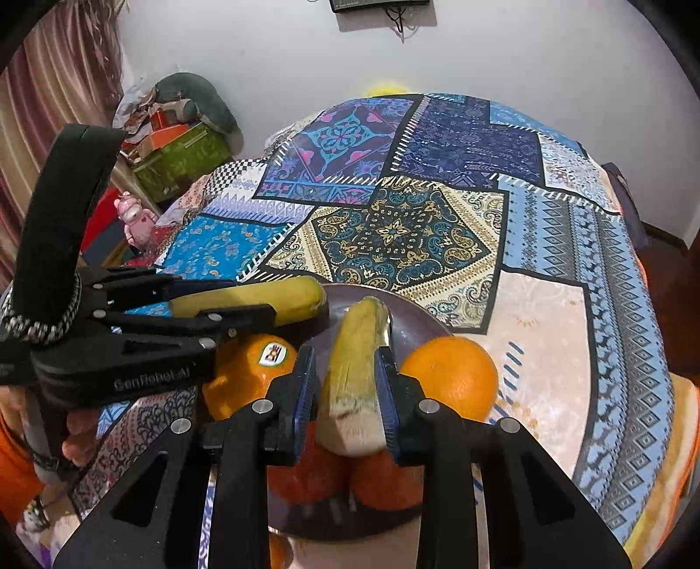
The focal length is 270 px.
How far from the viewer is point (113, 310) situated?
0.12 meters

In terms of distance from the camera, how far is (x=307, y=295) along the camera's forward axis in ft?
0.63

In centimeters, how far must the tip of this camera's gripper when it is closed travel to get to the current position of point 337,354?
1.9

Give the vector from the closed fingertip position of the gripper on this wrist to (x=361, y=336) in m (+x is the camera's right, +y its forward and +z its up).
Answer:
(0.010, 0.025, 0.010)

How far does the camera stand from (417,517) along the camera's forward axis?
10.8cm

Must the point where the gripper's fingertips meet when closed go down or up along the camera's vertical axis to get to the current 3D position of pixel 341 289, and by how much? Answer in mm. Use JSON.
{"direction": "up", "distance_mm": 37}

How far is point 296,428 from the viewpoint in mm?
72

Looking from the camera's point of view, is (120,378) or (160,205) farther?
(160,205)

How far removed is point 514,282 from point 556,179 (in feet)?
0.61

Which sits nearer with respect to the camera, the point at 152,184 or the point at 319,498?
the point at 319,498

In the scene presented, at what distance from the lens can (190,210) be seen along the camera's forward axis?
0.82m

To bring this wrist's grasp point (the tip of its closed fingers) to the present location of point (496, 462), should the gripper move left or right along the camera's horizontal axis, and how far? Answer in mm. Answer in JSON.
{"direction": "right", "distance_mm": 42}

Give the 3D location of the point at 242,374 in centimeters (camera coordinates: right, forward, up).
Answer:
(-5.5, 13.7, -4.6)

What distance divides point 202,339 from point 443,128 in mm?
422

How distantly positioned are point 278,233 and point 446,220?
20.1cm

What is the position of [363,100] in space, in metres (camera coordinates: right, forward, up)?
(0.041, 0.415, 0.355)

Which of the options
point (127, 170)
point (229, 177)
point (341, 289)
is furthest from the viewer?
point (127, 170)

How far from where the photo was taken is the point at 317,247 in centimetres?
29.8

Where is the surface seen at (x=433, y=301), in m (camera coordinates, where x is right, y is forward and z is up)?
(0.079, 0.224, -0.009)

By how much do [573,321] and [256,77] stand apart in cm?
152.9

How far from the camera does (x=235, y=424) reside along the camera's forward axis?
0.223 feet

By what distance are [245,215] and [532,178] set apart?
1.350 ft

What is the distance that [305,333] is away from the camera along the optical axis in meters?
0.21

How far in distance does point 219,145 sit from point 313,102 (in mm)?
616

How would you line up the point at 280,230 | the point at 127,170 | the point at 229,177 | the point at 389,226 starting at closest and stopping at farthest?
1. the point at 389,226
2. the point at 280,230
3. the point at 229,177
4. the point at 127,170

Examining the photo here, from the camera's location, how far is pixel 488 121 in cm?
33.2

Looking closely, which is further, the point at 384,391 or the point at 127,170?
the point at 127,170
